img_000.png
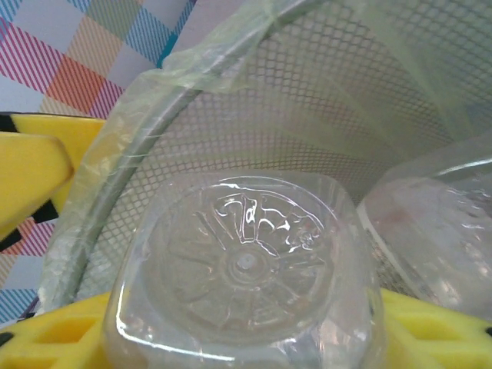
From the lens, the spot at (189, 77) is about 0.106 meters away.
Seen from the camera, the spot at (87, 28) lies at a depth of 0.589 meters.
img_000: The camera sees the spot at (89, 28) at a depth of 0.590 meters.
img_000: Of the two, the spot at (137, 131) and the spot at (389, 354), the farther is the spot at (137, 131).
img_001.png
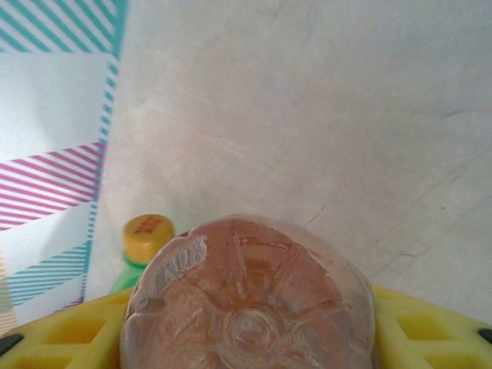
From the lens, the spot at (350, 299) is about 0.065 meters away.
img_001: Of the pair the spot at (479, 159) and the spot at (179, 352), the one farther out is the spot at (479, 159).
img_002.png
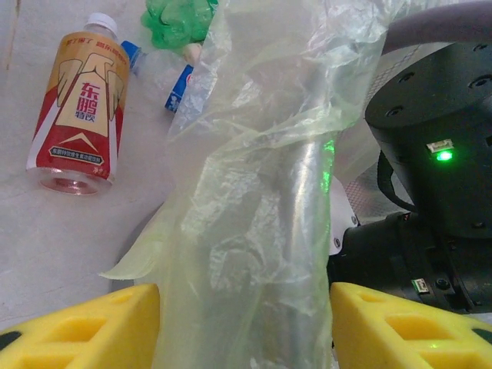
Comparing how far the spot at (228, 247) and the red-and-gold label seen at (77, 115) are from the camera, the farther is the red-and-gold label seen at (77, 115).
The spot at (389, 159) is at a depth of 0.126 meters.
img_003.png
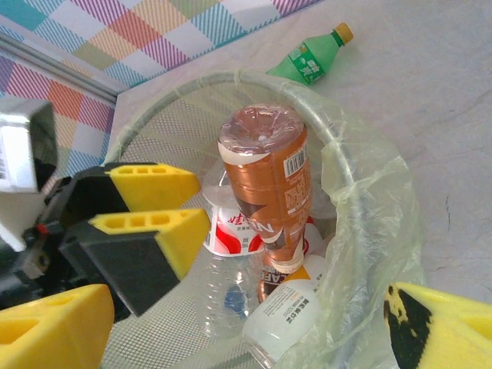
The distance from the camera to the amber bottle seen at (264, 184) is 0.188 meters.
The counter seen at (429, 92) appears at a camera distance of 0.402 meters.
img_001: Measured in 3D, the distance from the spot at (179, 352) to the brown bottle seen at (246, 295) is 0.017 meters.
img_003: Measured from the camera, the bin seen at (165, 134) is 0.290 meters away.
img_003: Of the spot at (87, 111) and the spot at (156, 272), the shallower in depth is the spot at (156, 272).
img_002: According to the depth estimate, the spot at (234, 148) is 0.087 meters from the camera.
